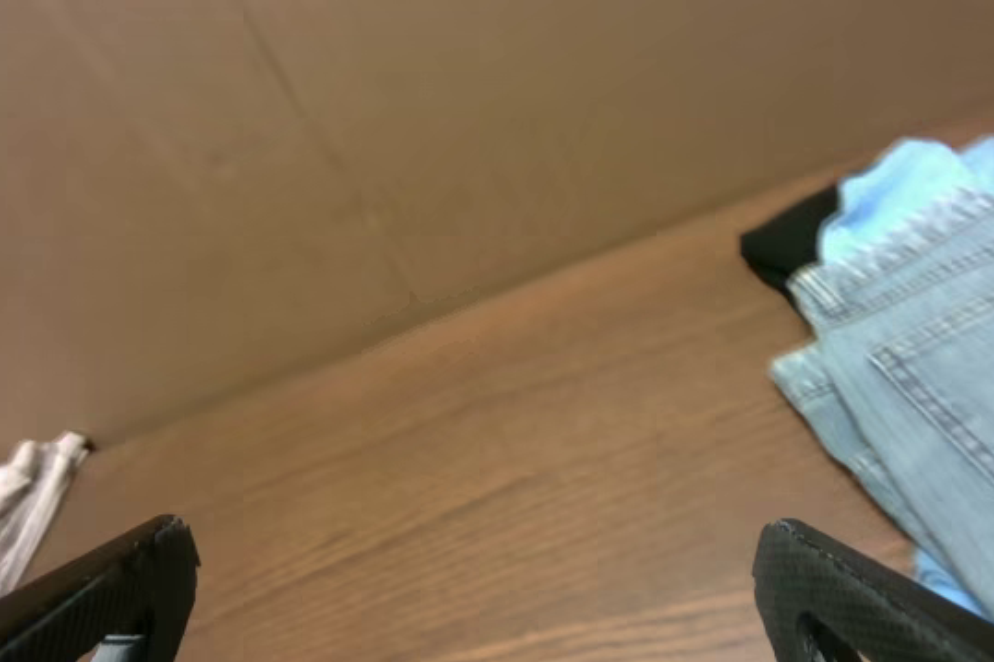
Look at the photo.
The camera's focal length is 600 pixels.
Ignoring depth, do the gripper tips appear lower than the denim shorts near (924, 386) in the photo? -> Yes.
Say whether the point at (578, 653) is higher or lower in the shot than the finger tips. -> In the shot, the point at (578, 653) appears lower than the finger tips.
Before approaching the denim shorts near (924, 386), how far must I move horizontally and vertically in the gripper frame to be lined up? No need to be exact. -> In the gripper's own frame, pointing the fingers straight at the denim shorts near (924, 386) calls for a shift of 10 in right and 4 in down.
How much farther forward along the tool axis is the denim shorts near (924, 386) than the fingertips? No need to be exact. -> Something like 9 in.
